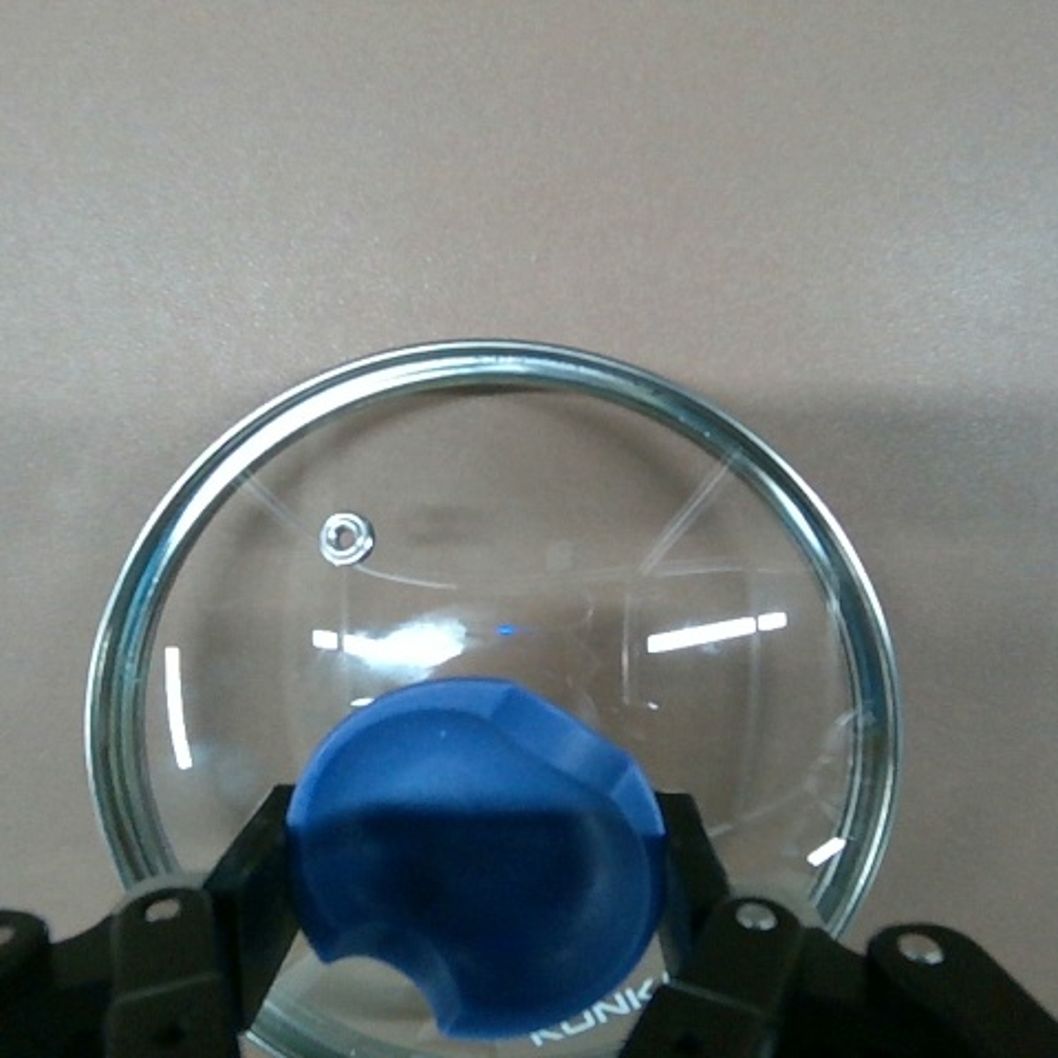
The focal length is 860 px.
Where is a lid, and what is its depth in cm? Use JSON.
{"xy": [536, 516], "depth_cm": 19.8}
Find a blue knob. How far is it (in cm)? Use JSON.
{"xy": [477, 843], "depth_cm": 12.8}
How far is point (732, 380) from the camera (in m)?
0.20
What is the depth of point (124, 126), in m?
0.19
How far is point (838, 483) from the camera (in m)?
0.20
